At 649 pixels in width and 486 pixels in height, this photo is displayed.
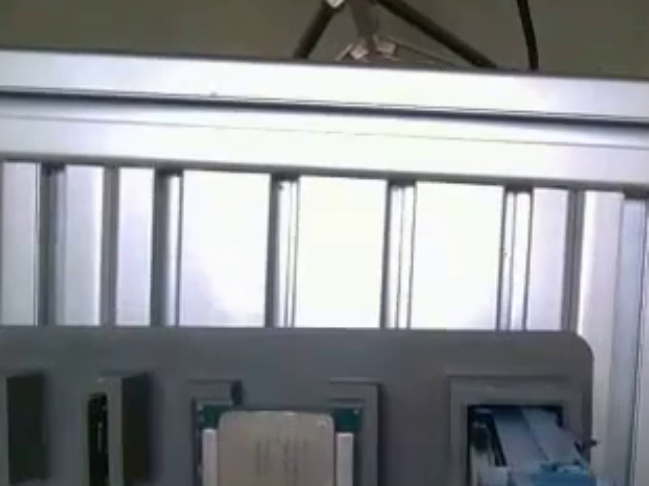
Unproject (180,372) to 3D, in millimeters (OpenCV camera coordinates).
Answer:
(-47, 43, 276)

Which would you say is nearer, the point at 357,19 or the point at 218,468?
the point at 218,468

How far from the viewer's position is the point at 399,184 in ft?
0.931

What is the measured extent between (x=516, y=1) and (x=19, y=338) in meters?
0.940

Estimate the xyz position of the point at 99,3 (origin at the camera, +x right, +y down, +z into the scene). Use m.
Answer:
(-0.289, -0.309, 1.182)

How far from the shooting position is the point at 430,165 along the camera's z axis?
280 millimetres

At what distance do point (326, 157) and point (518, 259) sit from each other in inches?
2.87

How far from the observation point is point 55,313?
297mm

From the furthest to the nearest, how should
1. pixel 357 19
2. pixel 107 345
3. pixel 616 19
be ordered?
pixel 616 19, pixel 357 19, pixel 107 345

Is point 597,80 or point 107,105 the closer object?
point 597,80

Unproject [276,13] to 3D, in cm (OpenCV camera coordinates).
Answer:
(-5.8, -29.5, 114.2)

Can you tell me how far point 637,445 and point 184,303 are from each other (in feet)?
0.527

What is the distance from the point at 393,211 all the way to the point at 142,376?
0.098 metres

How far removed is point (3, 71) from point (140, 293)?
8.7cm

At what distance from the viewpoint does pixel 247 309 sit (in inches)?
11.17

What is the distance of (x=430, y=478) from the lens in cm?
26.4

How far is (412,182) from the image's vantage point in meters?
0.283

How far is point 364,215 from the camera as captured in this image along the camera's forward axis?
0.283 m

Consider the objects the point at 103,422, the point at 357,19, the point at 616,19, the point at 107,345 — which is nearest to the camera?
the point at 103,422

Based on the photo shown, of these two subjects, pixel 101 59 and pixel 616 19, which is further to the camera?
pixel 616 19

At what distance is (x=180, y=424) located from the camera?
273mm

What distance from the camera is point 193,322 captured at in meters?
0.286
